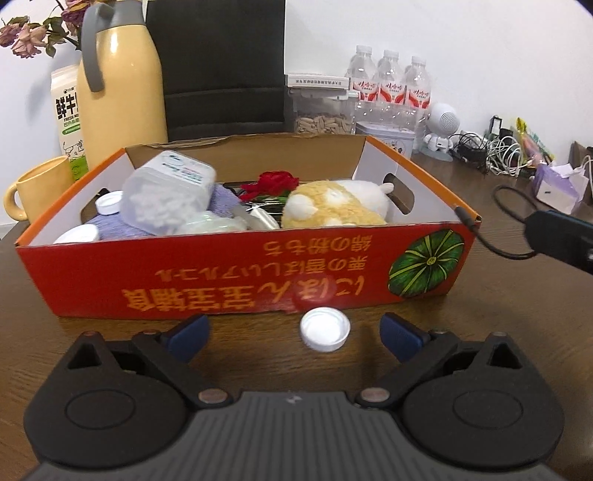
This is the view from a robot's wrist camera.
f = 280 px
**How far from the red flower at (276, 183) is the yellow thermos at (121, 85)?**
260 millimetres

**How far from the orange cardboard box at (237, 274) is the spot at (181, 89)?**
415 millimetres

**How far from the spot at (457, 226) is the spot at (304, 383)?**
132 millimetres

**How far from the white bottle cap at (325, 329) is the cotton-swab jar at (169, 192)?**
144 millimetres

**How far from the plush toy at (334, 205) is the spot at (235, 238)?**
90 millimetres

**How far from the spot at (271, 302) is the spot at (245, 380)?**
52 millimetres

